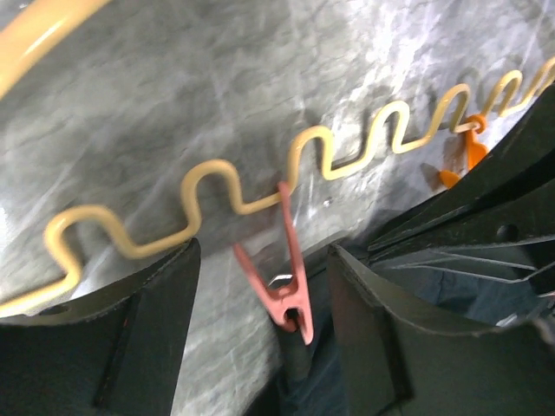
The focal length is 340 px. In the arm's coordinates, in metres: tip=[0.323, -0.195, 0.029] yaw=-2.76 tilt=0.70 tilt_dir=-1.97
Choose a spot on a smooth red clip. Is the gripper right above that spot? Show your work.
Smooth red clip: pixel (286, 290)
Going straight down, the gripper lands at: (244, 233)
Gap right in the image ≈ 0.013 m
Gap up in the image ≈ -0.026 m
Image right, in the arm's axes = (cos(yaw), sin(yaw)) = (cos(-2.76), sin(-2.76)) = (-0.928, -0.372)
Image up, in the arm's axes = (-sin(yaw), cos(yaw)) = (0.372, -0.928)
Move = gap right × image right + gap up × image up = 0.013 × (-0.928, -0.372) + (-0.026) × (0.372, -0.928) = (-0.022, 0.019) m
New position = tip + move = (0.323, -0.195) + (-0.022, 0.019) = (0.301, -0.176) m
Length of the move = √((-0.022)² + 0.019²) = 0.029 m
Lined up (within 0.02 m)? 0.029 ≥ 0.02, so no
